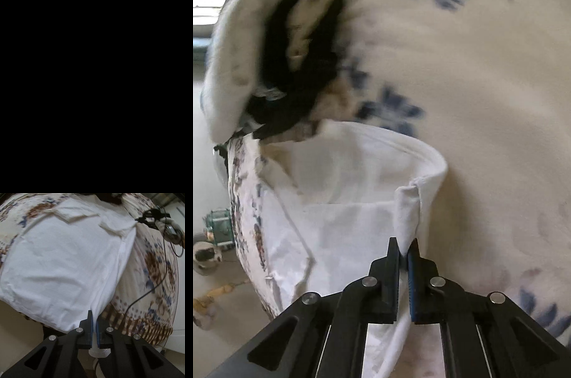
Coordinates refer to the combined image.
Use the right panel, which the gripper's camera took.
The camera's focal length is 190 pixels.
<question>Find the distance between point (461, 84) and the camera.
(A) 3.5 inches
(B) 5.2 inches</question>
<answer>B</answer>
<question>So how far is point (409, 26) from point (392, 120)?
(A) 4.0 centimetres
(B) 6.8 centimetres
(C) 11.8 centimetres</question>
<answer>C</answer>
